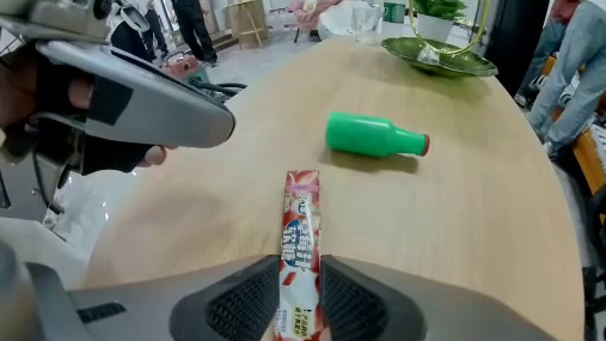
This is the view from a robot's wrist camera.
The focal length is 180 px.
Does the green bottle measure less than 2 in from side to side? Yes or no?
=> yes
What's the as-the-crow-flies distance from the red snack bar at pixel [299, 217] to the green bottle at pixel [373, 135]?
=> about 3.6 in
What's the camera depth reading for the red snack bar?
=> about 4.8 in
